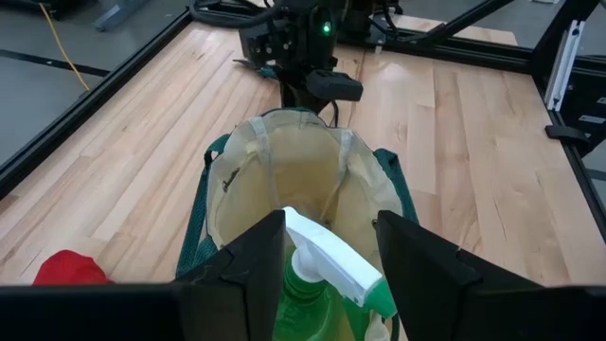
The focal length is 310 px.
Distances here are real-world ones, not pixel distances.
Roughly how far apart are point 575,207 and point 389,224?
457mm

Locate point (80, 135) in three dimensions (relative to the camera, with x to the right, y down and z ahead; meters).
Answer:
(-0.324, -0.054, 0.436)

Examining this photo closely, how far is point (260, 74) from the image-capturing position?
0.556 meters

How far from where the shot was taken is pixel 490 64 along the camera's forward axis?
61.3 cm

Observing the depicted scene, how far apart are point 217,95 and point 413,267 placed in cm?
49.6

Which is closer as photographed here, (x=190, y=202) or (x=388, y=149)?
(x=190, y=202)

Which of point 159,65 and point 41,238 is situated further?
point 159,65

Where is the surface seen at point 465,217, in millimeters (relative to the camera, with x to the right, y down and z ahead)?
(201, 55, 383)

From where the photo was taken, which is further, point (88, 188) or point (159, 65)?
point (159, 65)

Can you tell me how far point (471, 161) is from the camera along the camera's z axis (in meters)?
0.448

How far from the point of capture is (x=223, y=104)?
0.499 m

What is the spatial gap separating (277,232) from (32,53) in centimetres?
285.2

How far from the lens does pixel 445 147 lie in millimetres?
463

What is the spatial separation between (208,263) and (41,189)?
0.430 metres

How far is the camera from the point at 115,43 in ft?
7.322

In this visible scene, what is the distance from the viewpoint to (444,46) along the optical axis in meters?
0.628

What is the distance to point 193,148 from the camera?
43.5 cm
